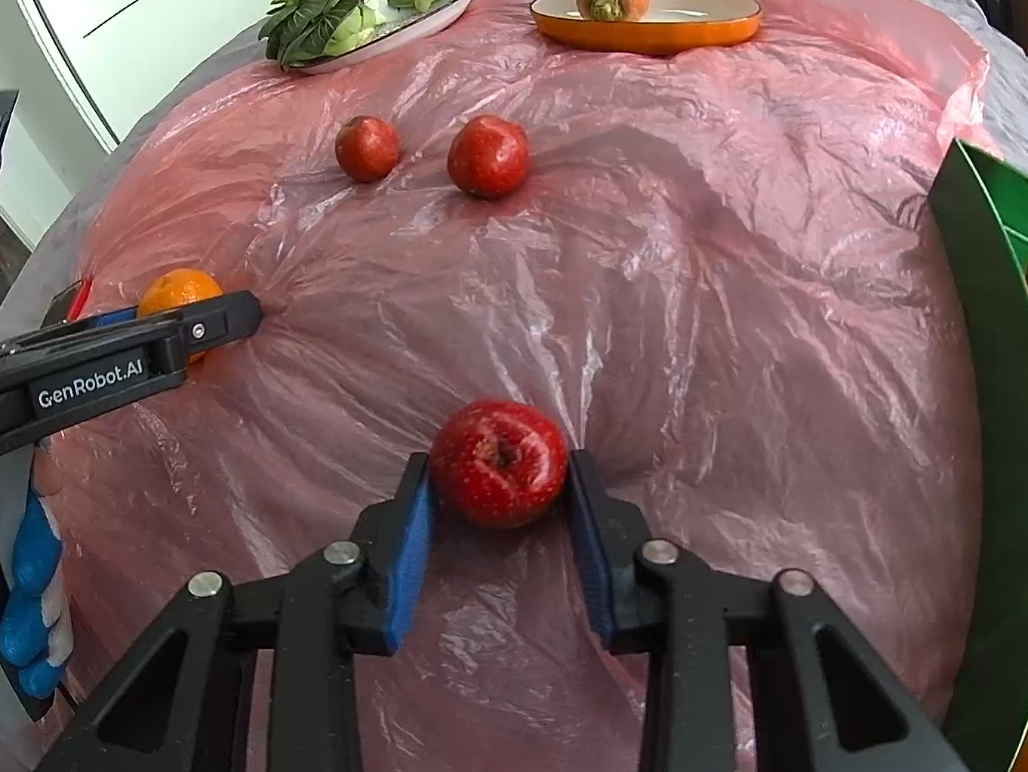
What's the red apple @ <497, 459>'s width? Somewhere near 3.1cm.
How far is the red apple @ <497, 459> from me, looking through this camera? Somewhere near 10.0cm.
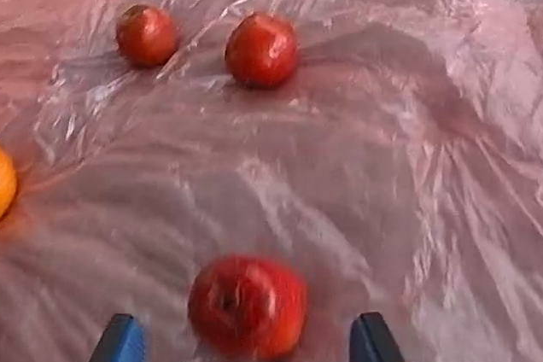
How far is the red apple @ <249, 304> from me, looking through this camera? Somewhere near 14.6cm.
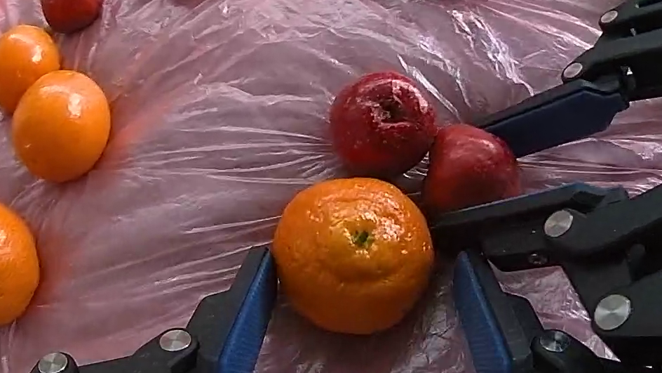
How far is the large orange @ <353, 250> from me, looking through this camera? Somewhere near 9.8cm.
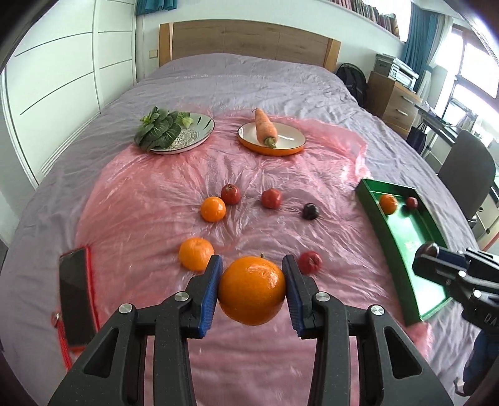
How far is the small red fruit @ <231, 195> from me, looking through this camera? Somewhere near 29.7cm.
